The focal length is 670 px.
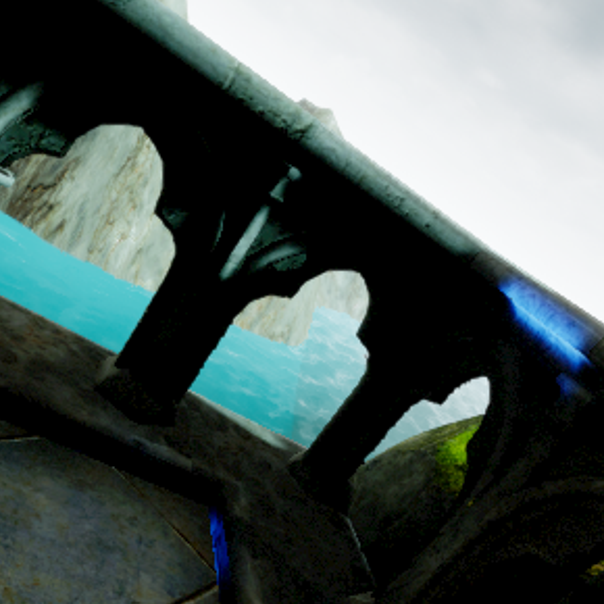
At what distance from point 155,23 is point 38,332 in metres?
1.28

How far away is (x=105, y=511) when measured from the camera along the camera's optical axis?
7.08 ft

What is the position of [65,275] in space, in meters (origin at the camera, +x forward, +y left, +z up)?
(21.04, 7.49, 0.69)

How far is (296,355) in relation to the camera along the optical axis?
28202 millimetres

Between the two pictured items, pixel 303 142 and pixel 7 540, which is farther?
pixel 303 142

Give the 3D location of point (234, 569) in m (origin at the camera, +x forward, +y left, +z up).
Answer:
(2.14, 0.23, -0.92)

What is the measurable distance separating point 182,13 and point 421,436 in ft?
87.9

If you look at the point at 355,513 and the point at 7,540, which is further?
the point at 355,513

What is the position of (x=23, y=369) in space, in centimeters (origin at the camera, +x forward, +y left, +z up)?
(240, 103, -26)

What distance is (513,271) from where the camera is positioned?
2.41 meters

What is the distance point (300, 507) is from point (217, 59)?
1730 mm

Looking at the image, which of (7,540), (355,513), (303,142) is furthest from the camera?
(355,513)

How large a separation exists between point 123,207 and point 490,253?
2018cm

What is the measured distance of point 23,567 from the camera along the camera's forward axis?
173 centimetres

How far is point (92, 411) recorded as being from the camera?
7.99 ft

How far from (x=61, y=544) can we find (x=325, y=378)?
34566mm

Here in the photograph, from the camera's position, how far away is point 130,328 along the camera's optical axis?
881 inches

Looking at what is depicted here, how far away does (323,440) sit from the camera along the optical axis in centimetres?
297

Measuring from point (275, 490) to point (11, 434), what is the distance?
1111 mm

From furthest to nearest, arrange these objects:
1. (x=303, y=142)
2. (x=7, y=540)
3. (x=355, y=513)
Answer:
1. (x=355, y=513)
2. (x=303, y=142)
3. (x=7, y=540)

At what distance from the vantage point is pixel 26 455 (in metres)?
2.17

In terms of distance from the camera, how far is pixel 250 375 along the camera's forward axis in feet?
85.6
